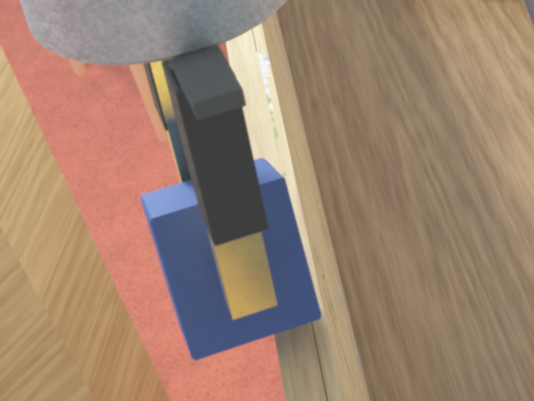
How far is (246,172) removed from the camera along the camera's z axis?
33.3 cm

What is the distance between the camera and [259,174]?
0.40 meters

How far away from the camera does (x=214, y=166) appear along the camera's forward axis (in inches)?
12.94

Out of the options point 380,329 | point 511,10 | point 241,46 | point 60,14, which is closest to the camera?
point 60,14

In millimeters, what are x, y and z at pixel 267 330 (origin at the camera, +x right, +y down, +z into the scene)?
(0, 45, 398)

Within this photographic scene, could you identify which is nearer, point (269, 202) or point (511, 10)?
point (269, 202)

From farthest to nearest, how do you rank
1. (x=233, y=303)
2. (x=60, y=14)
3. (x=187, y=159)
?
(x=233, y=303) → (x=187, y=159) → (x=60, y=14)

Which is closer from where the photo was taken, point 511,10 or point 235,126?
point 235,126

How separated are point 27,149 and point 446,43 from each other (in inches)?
22.21

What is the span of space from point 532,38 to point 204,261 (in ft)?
1.97

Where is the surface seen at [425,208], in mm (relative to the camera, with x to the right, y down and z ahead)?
(112, 6, 796)

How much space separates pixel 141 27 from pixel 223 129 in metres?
0.04

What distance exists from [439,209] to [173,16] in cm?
51.2

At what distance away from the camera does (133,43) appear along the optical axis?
30.8 centimetres

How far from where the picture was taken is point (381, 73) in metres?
0.93

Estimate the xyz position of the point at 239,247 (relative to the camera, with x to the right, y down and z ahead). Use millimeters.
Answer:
(-9, 15, 361)

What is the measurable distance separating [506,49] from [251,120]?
17.36 inches

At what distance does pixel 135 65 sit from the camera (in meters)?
2.10

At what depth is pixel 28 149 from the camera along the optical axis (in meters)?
1.31

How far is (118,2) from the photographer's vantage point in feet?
0.99

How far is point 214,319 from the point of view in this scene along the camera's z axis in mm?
393

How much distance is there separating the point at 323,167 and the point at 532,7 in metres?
0.19

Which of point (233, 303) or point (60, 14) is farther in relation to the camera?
point (233, 303)
